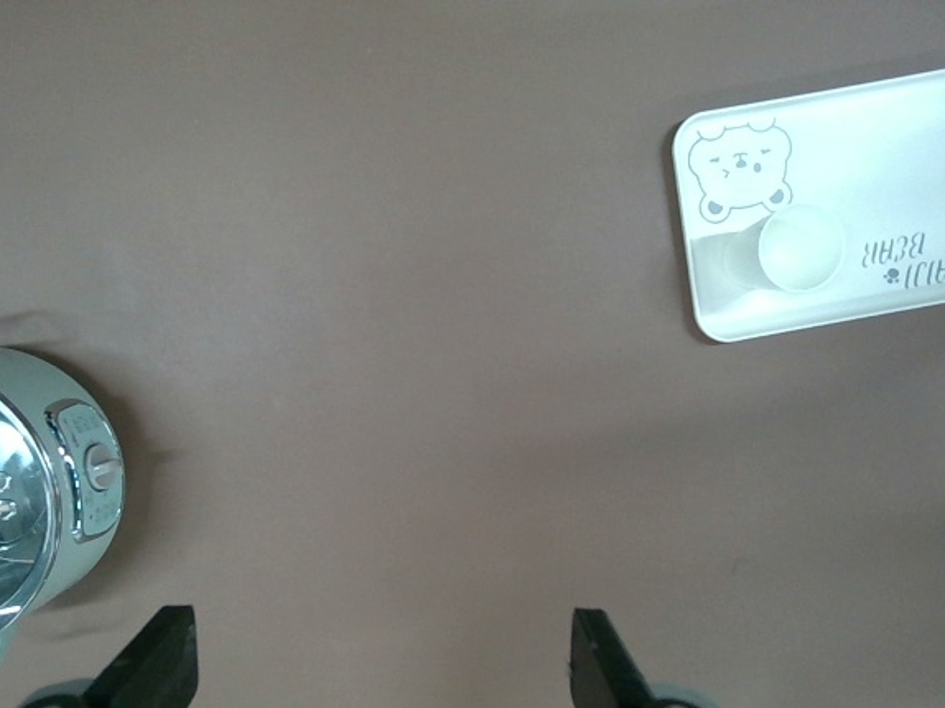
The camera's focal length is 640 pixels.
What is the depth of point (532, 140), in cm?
61.2
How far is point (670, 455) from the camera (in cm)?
64.6
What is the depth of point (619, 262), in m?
0.626
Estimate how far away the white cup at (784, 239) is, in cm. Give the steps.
True size ≈ 7.1 cm
Edge pixels: (784, 208), (784, 290)
Size in the image = 290 − 208 = 82 px
Distance from the camera = focal length × true size ÷ size in the image = 640 × 7.1 ÷ 82 = 55.4 cm
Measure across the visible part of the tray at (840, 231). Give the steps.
True size ≈ 22.1 cm
Edge pixels: (802, 96), (842, 320)
Size in the image = √((842 − 802)² + (320 − 96)²) = 228 px
